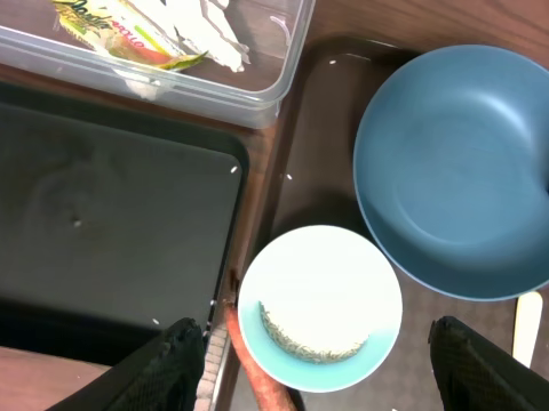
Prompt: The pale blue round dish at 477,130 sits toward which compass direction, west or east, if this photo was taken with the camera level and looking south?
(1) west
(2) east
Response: (1) west

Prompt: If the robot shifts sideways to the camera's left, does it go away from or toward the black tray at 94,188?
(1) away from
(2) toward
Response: (2) toward

